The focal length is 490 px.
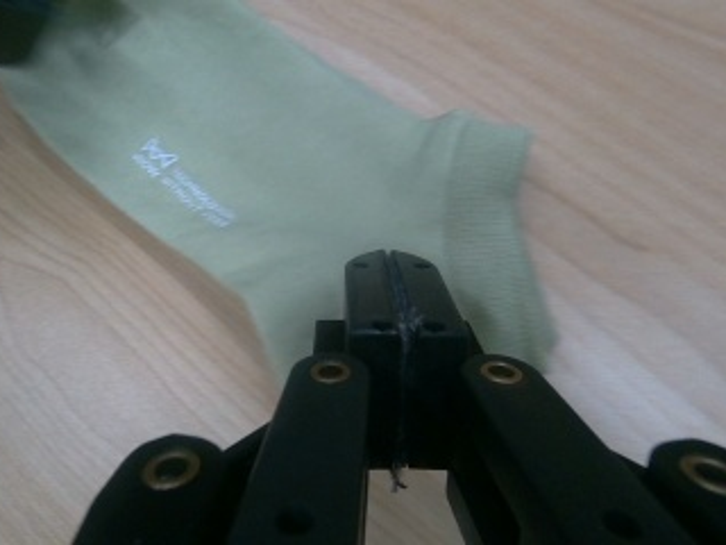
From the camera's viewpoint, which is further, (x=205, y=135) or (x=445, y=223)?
(x=205, y=135)

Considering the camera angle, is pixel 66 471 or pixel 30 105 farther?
pixel 30 105

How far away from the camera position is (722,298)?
0.145 m

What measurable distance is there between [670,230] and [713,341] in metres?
0.034

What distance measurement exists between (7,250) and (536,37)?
18.6cm

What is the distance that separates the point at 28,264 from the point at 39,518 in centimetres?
7.2

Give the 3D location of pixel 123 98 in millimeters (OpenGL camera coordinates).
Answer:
(-80, 58, -159)

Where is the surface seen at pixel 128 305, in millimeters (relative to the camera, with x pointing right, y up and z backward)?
(-69, -10, -141)

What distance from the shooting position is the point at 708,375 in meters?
0.138

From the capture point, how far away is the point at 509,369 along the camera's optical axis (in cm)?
7.5

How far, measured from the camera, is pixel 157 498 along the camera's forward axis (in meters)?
0.052

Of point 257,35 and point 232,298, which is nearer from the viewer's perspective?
point 232,298

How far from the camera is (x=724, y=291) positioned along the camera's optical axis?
0.145 metres

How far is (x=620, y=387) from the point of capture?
0.136 metres

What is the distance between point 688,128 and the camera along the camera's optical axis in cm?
16.2

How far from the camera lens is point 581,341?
14.0 cm
